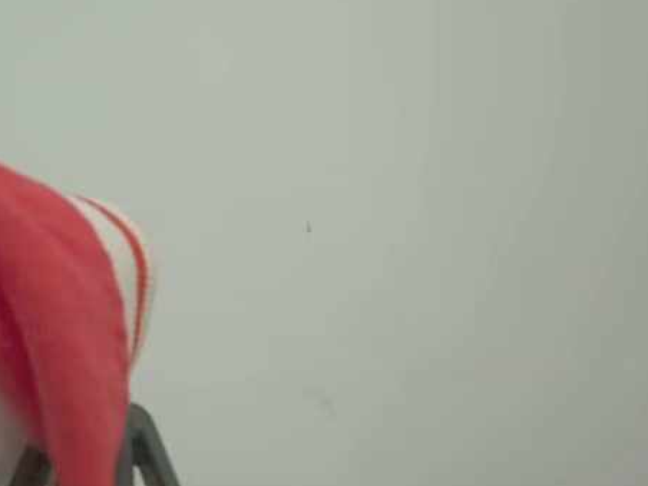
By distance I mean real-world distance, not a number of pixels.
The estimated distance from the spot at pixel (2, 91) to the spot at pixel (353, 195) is 13 inches.
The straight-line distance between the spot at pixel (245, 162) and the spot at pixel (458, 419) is 12 inches.
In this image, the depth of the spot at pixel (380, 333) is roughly 26 inches.
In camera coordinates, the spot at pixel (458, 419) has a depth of 27 inches.
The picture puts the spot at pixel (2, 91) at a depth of 24 inches.
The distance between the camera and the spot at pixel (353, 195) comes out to 25 inches.
